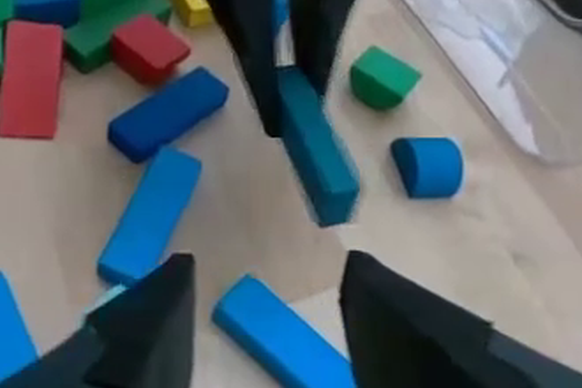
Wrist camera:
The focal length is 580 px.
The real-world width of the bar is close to 21 mm.
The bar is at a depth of 223 mm.
